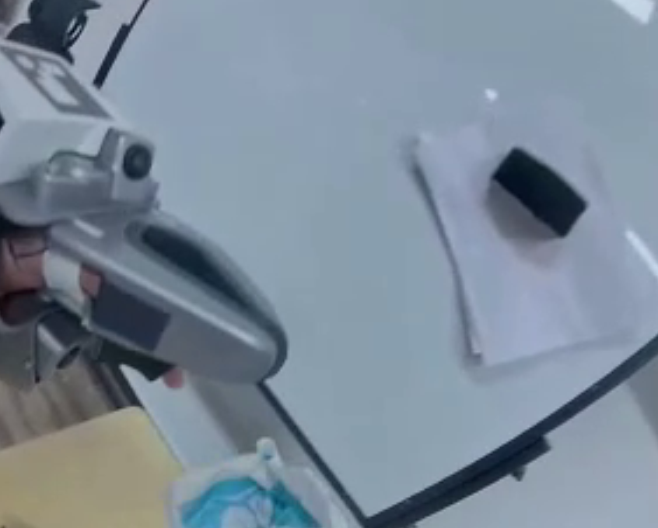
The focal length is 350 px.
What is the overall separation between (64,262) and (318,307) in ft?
1.526

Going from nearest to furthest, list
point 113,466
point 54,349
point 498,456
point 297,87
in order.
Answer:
1. point 54,349
2. point 113,466
3. point 498,456
4. point 297,87

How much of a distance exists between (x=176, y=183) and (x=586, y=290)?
72.2 centimetres

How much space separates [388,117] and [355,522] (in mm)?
655

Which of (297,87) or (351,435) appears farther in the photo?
(297,87)

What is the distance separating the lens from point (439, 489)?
1.502 ft

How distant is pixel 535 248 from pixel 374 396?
30.4cm

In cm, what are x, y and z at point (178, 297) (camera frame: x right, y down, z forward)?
(-5.0, 1.0, 11.2)

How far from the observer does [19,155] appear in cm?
10.7

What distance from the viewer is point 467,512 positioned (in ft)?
2.379

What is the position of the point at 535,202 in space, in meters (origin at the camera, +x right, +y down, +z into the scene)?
(0.248, -0.085, 0.423)

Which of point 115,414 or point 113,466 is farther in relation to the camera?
point 115,414

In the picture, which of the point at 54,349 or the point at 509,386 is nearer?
the point at 54,349

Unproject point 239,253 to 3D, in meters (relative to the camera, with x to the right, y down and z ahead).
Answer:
(-0.159, -0.023, 0.632)

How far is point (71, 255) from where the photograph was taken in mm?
108

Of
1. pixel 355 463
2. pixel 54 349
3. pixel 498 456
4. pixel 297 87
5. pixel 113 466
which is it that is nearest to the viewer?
pixel 54 349

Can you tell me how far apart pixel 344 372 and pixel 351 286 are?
135mm

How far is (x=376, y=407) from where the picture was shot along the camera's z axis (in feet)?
1.670

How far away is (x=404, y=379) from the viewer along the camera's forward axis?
1.627 feet

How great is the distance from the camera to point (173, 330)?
0.112 meters

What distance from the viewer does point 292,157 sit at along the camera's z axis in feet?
1.956

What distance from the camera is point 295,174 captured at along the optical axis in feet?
1.942

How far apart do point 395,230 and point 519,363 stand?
24.7cm
